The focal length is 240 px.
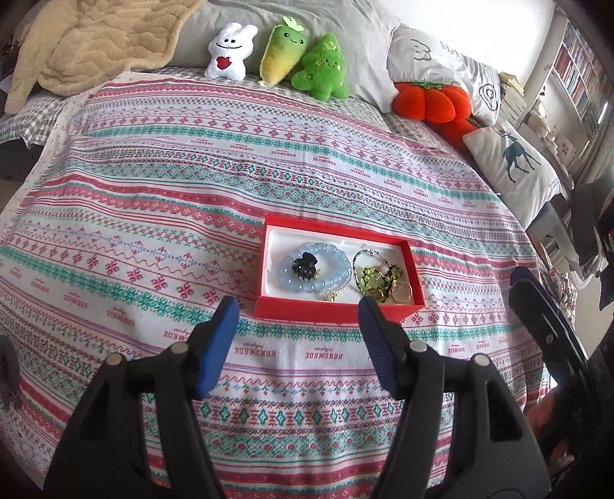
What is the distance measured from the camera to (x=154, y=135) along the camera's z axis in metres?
0.330

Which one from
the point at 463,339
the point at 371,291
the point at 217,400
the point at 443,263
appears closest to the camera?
the point at 217,400

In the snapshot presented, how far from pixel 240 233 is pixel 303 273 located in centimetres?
10.3

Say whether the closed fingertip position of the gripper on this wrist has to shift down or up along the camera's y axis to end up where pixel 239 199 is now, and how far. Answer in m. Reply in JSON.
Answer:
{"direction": "up", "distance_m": 0.090}

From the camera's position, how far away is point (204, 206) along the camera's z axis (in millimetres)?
277

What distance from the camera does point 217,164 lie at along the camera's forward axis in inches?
12.16

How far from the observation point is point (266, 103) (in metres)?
0.403

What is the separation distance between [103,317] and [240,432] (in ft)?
0.562

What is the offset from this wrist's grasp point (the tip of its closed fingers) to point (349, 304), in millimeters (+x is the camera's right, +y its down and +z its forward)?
(47, 22, 73)

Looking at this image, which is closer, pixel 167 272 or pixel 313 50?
pixel 167 272

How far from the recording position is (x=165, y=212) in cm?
24.9

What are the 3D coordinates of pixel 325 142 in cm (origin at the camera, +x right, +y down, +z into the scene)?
(5.2, -17.9, 39.6)

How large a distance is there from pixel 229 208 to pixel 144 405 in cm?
23.9

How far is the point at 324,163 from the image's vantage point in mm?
378

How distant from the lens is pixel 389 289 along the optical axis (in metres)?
0.246

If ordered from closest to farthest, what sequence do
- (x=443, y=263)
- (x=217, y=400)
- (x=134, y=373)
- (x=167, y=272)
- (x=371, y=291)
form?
(x=134, y=373) → (x=217, y=400) → (x=167, y=272) → (x=371, y=291) → (x=443, y=263)

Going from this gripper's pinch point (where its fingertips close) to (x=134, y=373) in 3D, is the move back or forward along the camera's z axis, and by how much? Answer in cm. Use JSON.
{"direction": "back", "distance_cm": 7.2}

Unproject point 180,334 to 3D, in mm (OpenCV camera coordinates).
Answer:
(-109, 86, 191)

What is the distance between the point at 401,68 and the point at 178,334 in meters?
0.998

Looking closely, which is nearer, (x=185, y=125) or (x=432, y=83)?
(x=185, y=125)

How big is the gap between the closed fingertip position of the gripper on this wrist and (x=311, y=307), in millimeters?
78

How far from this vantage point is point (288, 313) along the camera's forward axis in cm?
21.5

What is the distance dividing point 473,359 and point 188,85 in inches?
22.00

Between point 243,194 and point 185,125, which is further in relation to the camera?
point 185,125

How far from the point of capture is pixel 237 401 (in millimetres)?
173

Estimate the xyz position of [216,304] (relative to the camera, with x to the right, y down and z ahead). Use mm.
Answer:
(-80, 62, 221)

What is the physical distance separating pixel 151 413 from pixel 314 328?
187 millimetres
